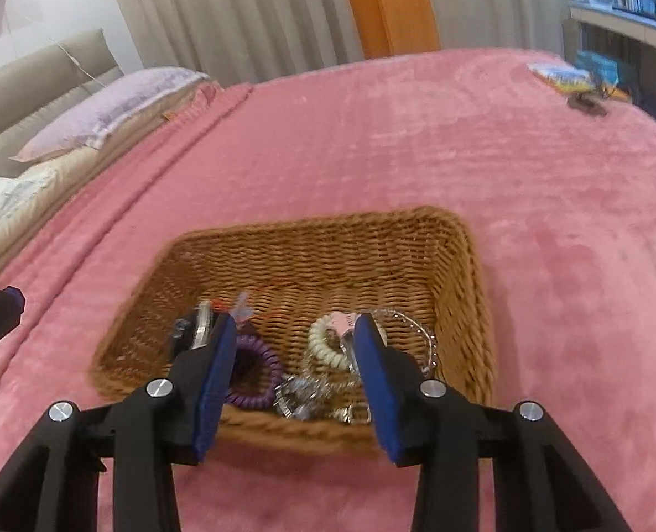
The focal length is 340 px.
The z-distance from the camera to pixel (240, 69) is 1698 millimetres.
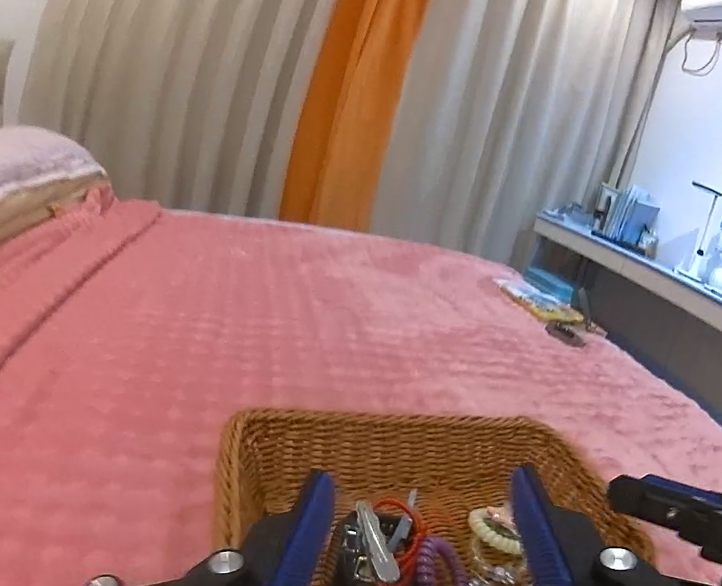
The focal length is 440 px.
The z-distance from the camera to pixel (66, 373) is 385 millimetres.
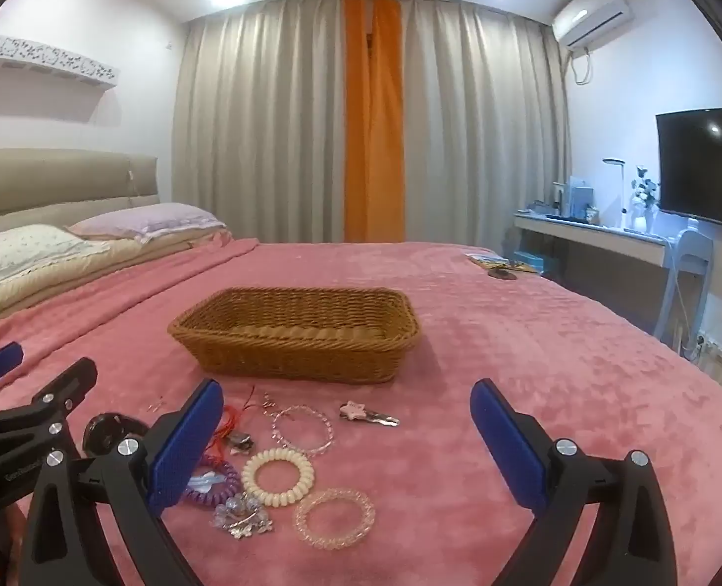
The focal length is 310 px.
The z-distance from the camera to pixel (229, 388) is 296 millimetres.
